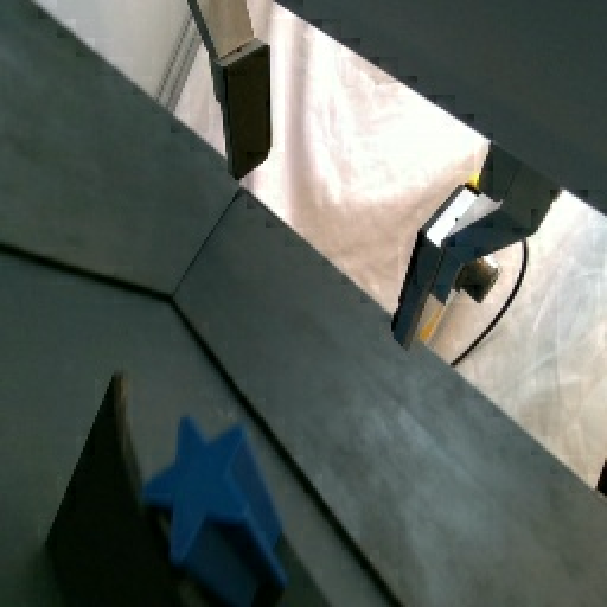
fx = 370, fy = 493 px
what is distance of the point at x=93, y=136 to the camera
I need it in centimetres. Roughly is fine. 42
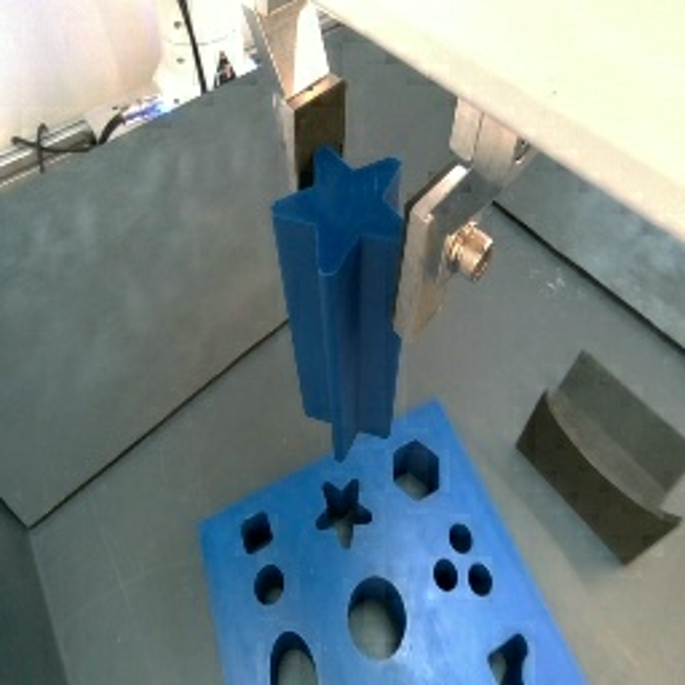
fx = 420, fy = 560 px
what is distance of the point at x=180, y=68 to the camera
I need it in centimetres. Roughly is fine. 56
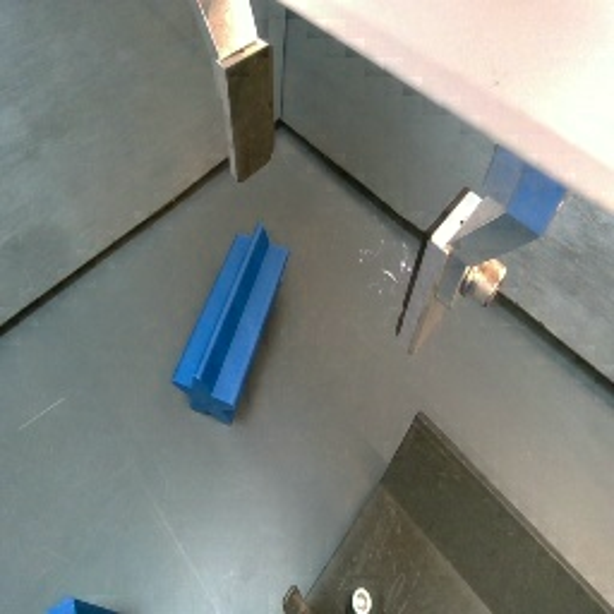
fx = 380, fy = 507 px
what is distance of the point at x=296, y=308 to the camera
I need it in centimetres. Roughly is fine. 29
